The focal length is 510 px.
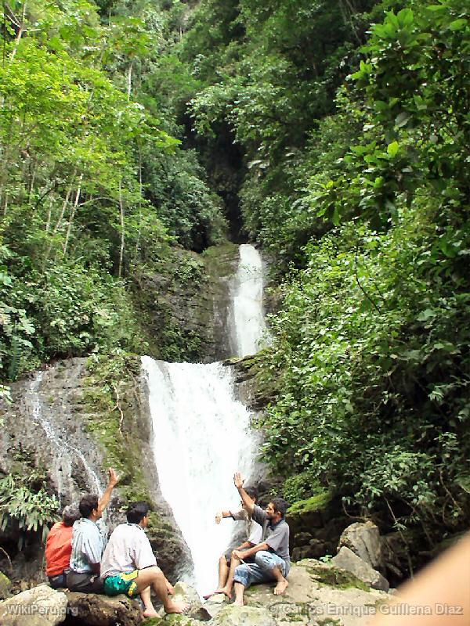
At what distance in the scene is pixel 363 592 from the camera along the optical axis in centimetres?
458

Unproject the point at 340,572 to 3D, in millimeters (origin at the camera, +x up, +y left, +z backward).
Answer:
(-2499, -1014, -4863)

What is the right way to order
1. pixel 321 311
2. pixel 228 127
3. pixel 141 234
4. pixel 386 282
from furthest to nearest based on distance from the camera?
pixel 228 127
pixel 141 234
pixel 321 311
pixel 386 282

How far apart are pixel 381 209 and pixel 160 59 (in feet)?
66.4

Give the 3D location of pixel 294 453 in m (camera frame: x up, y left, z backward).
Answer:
(-2.28, -0.96, -8.20)

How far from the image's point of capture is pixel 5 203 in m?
10.5

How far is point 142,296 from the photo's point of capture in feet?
49.0

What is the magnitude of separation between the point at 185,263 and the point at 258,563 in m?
12.3

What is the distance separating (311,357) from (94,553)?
4474 mm

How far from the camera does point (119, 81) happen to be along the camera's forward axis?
58.6 feet

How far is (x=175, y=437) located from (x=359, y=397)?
431 cm

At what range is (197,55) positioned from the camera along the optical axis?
75.9 feet

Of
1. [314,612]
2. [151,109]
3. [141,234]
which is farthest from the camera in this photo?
[151,109]

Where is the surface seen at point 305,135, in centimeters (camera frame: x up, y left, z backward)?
(530, -212, -1509)

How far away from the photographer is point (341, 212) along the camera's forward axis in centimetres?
469

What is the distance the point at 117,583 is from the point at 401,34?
533cm

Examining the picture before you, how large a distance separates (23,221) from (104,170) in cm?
227

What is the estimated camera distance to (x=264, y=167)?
1664 centimetres

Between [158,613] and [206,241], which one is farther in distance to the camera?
[206,241]

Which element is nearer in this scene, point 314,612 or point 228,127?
point 314,612

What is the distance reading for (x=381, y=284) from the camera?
7.45m

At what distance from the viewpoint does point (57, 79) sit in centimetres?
947

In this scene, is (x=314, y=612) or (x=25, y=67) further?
(x=25, y=67)
